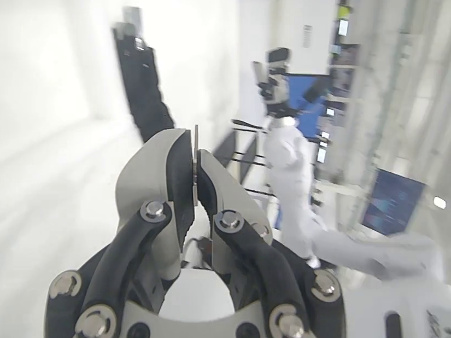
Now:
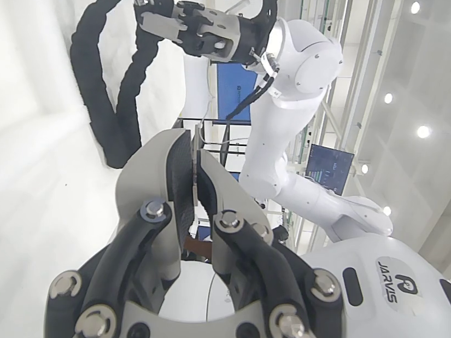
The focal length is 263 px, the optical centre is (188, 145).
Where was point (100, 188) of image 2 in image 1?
hidden
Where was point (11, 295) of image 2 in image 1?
[49, 275]
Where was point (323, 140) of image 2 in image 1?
[393, 165]
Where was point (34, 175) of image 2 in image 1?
[81, 173]
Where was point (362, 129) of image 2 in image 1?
[440, 157]
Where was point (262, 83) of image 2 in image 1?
moved
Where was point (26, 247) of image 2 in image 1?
[67, 235]
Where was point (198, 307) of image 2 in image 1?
hidden
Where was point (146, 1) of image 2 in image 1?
moved
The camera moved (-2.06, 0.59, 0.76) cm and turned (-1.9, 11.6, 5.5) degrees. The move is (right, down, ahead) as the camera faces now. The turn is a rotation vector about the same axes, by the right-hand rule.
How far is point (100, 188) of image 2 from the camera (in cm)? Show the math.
In image 1: hidden, so can't triangulate
Depth by eye: about 38.5 cm
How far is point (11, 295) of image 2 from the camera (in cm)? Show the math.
In image 1: (49, 275)
Lens distortion: too large to triangulate
Depth by eye: about 23.6 cm
